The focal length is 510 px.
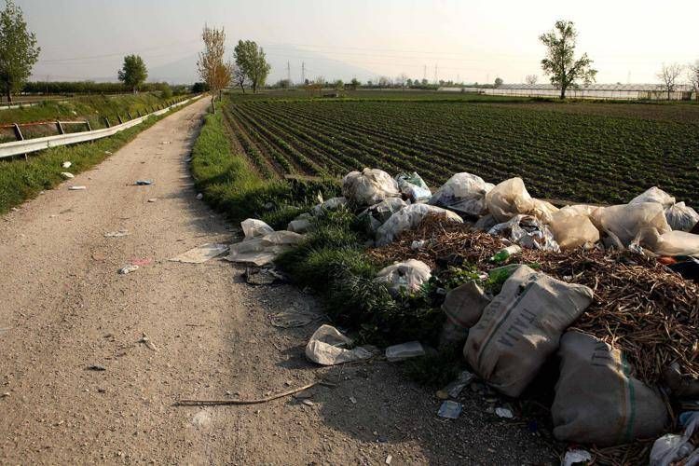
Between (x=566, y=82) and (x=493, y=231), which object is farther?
(x=566, y=82)

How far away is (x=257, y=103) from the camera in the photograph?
2190 inches

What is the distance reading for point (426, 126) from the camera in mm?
27406

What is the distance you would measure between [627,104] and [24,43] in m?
55.2

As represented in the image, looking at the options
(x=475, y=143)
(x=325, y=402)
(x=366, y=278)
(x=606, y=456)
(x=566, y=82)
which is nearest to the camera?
(x=606, y=456)

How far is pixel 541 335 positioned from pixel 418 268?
1.52 meters

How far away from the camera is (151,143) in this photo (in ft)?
63.9

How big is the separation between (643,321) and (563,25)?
82.6 m

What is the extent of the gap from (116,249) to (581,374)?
5468mm

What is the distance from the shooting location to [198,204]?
913 centimetres

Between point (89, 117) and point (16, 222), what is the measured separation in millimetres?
16556

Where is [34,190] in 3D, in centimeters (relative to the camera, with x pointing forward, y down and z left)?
(955, -79, 587)

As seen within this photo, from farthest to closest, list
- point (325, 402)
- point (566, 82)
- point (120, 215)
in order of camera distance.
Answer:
1. point (566, 82)
2. point (120, 215)
3. point (325, 402)

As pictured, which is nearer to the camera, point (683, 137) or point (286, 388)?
point (286, 388)

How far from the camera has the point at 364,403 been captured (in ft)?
11.2

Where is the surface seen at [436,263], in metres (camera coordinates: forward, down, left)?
(4.88, 0.29, -0.83)

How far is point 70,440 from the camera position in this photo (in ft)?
9.65

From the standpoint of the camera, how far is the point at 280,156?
52.2 feet

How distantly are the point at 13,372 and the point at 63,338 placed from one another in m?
0.50

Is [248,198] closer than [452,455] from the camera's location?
No

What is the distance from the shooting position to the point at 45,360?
3764 mm

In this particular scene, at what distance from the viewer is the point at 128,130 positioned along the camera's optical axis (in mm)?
21781

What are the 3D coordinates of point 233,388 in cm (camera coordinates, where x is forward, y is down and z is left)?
(352, 107, 80)
